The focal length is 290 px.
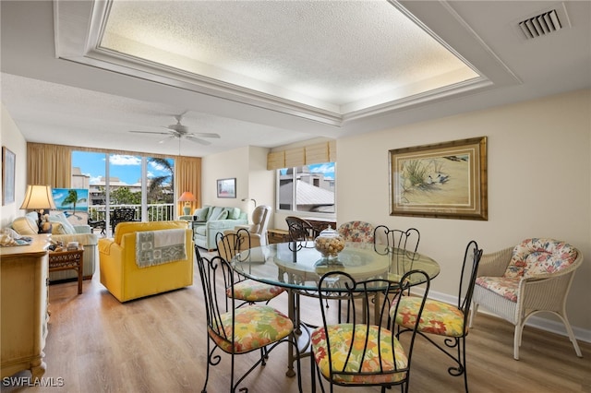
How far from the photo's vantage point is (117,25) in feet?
6.79

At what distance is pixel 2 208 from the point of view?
3.50 m

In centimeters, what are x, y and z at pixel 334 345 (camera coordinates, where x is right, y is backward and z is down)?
(20, -151, 77)

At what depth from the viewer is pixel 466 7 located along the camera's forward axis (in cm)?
148

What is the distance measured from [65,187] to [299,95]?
6.37m

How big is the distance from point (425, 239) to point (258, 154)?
430 cm

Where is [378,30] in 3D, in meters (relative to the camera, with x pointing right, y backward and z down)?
(0.60, -2.13, -1.20)

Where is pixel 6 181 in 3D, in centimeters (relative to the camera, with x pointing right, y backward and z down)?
(-360, -365, -19)

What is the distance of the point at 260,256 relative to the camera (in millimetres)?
2594

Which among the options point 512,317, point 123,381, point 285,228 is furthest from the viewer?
point 285,228

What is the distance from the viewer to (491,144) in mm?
3061

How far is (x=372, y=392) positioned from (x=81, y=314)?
2964mm

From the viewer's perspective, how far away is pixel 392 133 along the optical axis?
3885 mm

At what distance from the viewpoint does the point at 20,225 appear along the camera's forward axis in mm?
3510

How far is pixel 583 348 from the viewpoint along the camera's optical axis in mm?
2428

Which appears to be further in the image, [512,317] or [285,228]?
[285,228]

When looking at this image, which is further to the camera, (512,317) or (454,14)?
(512,317)

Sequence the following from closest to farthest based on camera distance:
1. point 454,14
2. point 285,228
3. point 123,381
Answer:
point 454,14, point 123,381, point 285,228

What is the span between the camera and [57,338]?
8.36 feet

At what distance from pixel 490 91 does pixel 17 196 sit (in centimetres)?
668

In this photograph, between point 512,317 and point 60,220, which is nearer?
point 512,317

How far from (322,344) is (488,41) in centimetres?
203

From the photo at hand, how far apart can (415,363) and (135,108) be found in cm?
425
